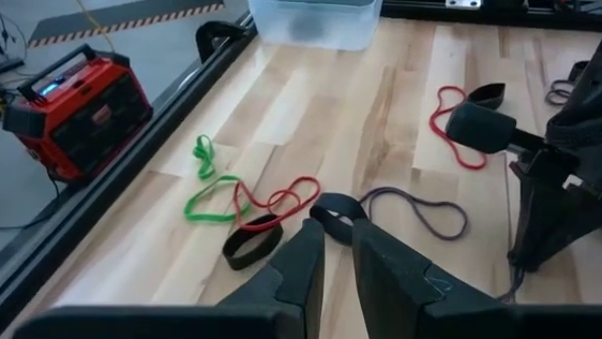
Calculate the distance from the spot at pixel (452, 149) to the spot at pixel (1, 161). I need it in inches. Roughly 80.6 in.
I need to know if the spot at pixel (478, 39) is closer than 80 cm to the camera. Yes.
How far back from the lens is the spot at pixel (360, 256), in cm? Roughly 9.3 cm.
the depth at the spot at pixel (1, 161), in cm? Roughly 165.6 cm.
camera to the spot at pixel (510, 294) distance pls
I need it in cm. Roughly 24.7 cm.
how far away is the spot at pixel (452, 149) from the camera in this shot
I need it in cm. Roughly 34.9 cm.
